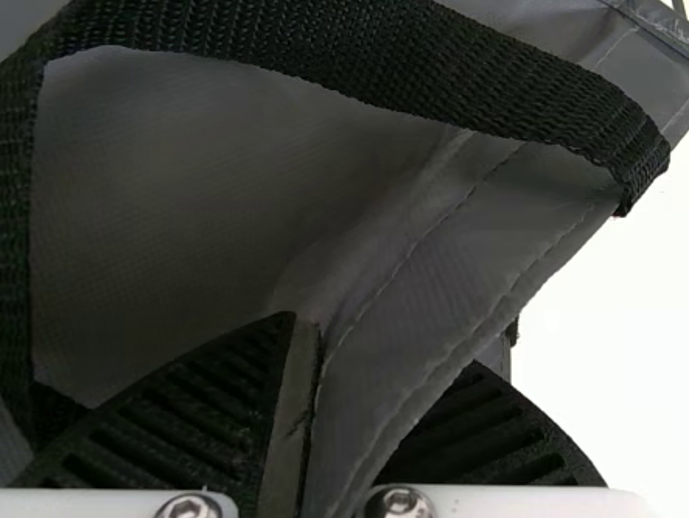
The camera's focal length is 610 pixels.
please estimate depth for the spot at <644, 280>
Approximately 45.1 cm
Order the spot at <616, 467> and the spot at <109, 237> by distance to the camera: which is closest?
The spot at <109, 237>
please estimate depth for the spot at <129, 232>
Approximately 17.6 cm
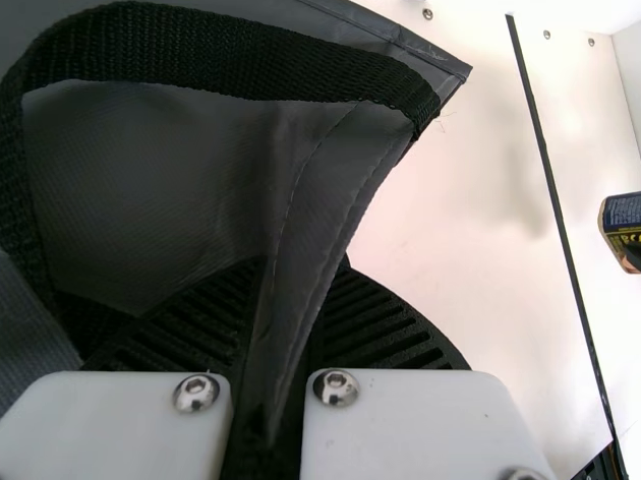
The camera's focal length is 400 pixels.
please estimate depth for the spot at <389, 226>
Approximately 38.5 cm
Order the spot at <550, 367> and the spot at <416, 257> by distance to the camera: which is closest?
The spot at <416, 257>
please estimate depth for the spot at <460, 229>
Approximately 43.3 cm
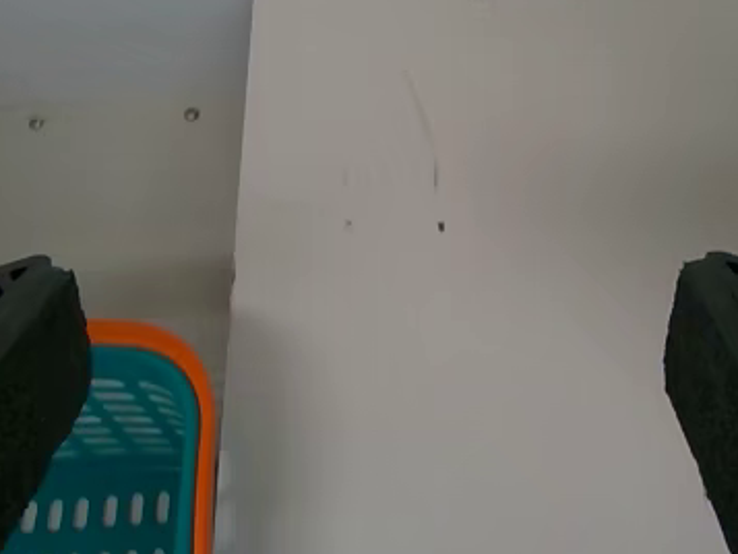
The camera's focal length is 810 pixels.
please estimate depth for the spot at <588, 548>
Approximately 42.3 cm
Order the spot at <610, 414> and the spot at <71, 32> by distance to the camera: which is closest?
The spot at <610, 414>
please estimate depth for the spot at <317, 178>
Approximately 52.7 cm
